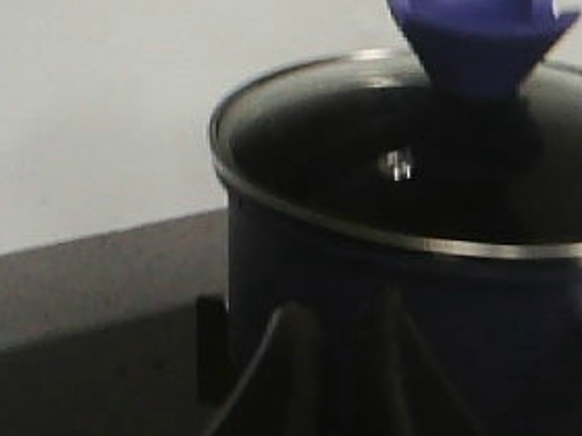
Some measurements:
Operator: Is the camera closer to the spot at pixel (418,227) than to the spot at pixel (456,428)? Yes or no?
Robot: No
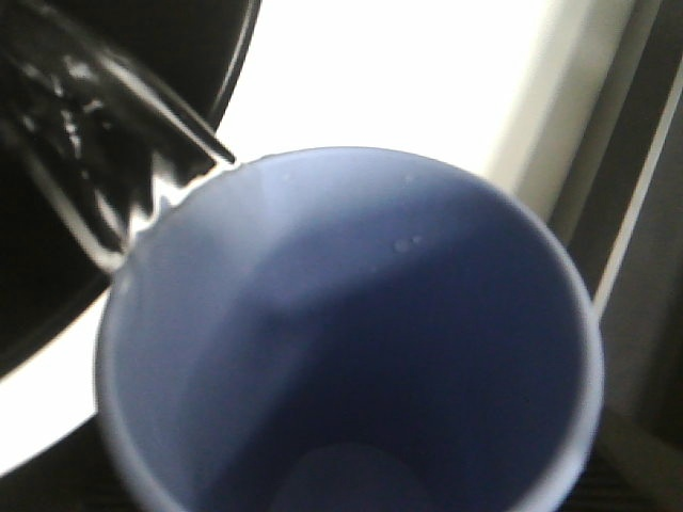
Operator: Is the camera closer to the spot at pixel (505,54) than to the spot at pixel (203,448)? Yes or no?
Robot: No
